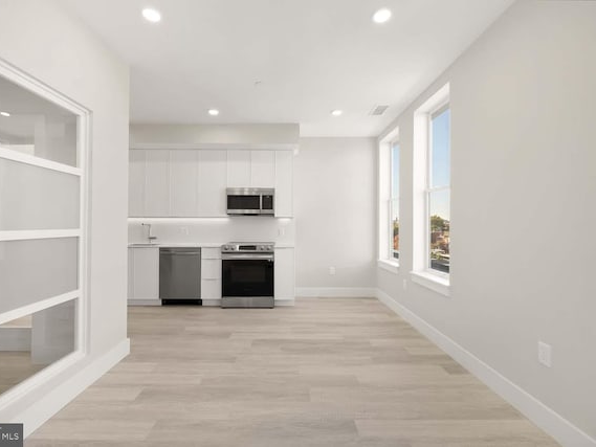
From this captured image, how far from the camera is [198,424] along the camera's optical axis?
81.5 inches

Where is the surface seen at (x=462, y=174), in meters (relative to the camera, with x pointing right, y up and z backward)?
(1.39, 0.42, -3.10)

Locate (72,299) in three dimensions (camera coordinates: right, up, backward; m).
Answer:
(-1.58, -0.54, -2.48)

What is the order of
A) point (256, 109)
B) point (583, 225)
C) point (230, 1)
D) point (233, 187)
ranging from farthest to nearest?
point (233, 187)
point (256, 109)
point (230, 1)
point (583, 225)

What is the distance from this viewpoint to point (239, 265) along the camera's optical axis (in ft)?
17.0

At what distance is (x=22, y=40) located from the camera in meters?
1.91

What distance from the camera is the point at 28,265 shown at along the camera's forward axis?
6.74 ft

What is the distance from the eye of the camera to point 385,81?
3.63 metres

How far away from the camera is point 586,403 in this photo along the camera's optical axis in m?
1.83

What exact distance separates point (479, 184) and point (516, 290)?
0.86 meters

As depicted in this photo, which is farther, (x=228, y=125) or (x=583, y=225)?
(x=228, y=125)

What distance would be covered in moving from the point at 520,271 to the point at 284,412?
5.68ft

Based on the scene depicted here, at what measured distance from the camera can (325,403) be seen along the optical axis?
7.69ft

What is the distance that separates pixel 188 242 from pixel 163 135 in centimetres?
163

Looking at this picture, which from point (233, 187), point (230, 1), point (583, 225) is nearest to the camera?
point (583, 225)

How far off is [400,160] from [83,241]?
3.72 m

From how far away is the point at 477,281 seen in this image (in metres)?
2.86

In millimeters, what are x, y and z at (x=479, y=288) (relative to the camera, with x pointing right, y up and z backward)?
(1390, -500, -2827)

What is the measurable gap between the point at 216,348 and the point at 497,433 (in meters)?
2.31

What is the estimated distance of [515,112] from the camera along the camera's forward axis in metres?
2.39

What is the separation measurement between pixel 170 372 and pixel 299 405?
113 centimetres

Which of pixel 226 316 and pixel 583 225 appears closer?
pixel 583 225

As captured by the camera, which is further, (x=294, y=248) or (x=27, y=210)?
(x=294, y=248)
